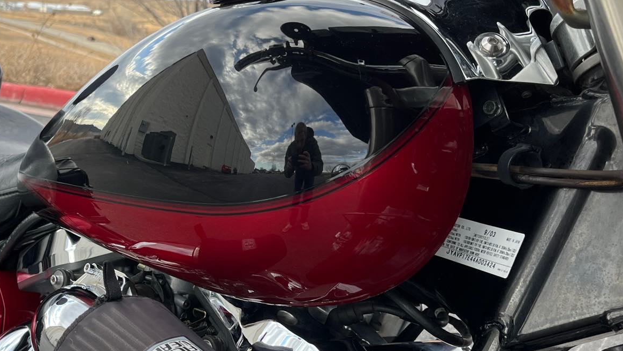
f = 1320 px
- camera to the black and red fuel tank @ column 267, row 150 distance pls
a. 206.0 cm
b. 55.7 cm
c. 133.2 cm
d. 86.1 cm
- c
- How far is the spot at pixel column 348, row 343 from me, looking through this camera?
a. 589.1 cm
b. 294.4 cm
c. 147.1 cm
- c
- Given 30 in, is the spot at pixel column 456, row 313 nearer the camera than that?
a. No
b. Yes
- a
